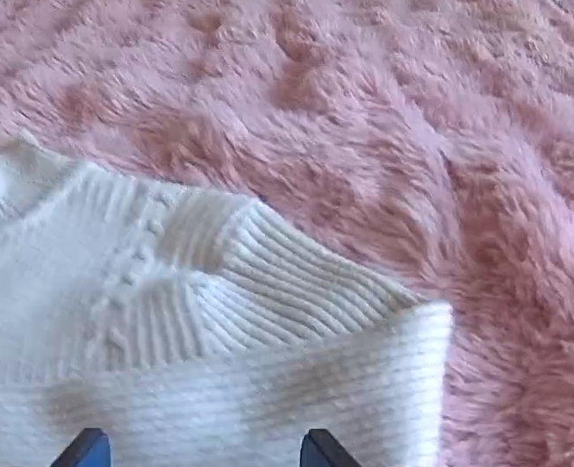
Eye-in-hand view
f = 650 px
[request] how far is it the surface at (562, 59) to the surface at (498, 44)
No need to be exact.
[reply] Around 2 in
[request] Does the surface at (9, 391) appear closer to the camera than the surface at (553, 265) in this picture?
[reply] Yes
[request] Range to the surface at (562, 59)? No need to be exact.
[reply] Around 19 in
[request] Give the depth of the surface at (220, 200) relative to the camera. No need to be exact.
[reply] Around 11 in
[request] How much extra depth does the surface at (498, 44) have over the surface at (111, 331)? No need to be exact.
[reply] Around 11 in
